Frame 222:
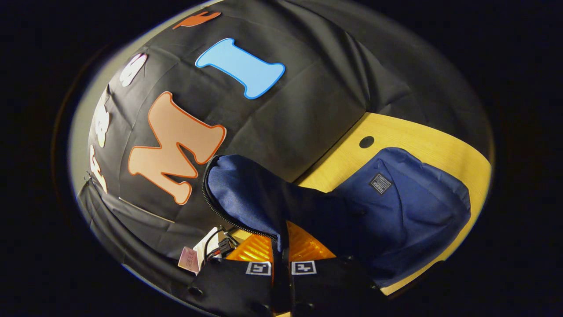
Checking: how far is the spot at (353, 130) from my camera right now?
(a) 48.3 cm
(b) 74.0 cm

(a)

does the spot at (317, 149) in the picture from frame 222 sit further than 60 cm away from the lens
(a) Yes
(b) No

(b)

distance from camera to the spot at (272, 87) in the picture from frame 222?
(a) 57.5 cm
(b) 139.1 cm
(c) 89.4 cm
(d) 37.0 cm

(d)

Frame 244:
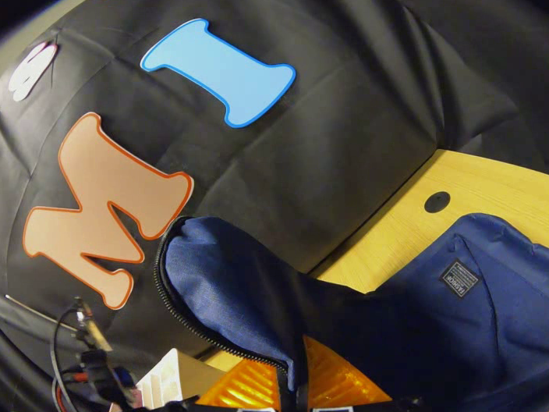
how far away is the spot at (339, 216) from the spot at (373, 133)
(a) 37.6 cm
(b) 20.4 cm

(b)

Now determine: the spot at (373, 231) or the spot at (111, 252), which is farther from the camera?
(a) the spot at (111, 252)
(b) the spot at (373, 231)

(b)

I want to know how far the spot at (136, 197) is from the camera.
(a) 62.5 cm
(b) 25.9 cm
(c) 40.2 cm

(c)

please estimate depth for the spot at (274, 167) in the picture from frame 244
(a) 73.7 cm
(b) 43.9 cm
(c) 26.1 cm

(b)

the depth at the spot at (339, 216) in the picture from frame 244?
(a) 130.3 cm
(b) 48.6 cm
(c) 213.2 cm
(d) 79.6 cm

(b)

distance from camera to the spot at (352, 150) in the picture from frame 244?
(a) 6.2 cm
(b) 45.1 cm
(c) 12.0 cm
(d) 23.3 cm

(b)

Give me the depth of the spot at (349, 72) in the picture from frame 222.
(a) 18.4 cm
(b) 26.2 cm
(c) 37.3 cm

(c)

